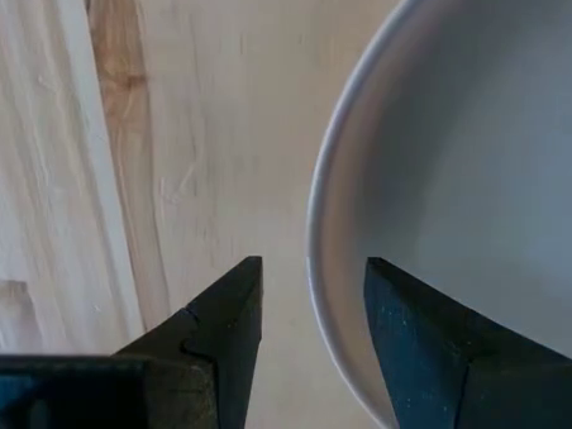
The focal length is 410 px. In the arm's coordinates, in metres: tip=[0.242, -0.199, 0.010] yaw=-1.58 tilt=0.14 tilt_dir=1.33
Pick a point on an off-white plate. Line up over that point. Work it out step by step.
Off-white plate: at (499, 175)
Where the gripper would land: (320, 261)
Offset right in the picture ≈ 0.051 m
Offset up in the picture ≈ 0.023 m
Picture right, in the arm's axes = (cos(yaw), sin(yaw)) = (cos(-1.58), sin(-1.58)) = (-0.009, -1.000)
Picture up, in the arm's axes = (-sin(yaw), cos(yaw)) = (1.000, -0.009)
Move = offset right × picture right + offset up × picture up = 0.051 × (-0.009, -1.000) + 0.023 × (1.000, -0.009) = (0.023, -0.051) m
New position = tip + move = (0.242, -0.199) + (0.023, -0.051) = (0.265, -0.250) m
Length of the move = √(0.023² + (-0.051)²) = 0.056 m
Lined up before the move (within 0.02 m)? 0.056 ≥ 0.02, so no
